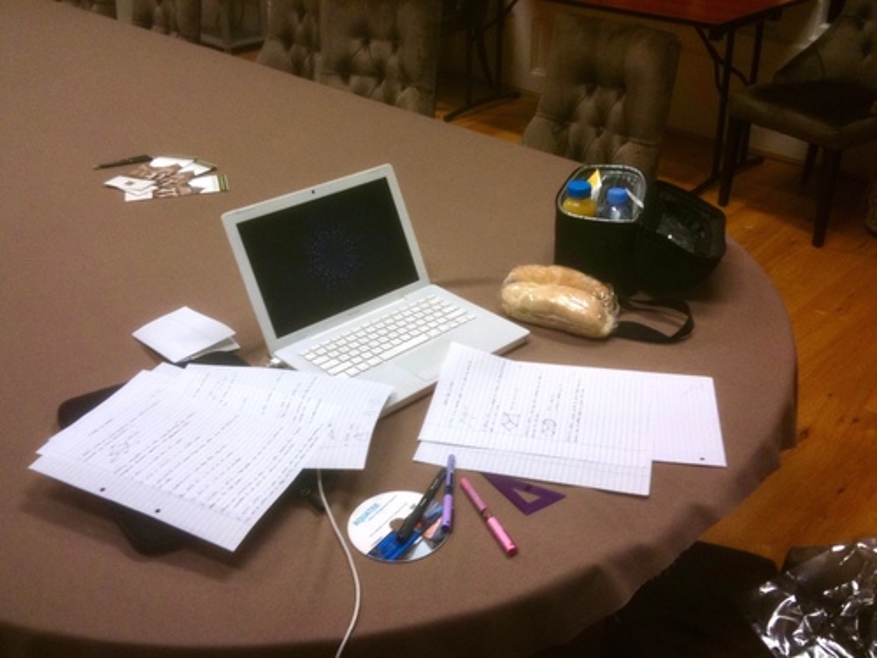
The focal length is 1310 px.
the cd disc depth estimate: 1.64 meters
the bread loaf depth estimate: 1.94 meters
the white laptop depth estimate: 1.97 meters
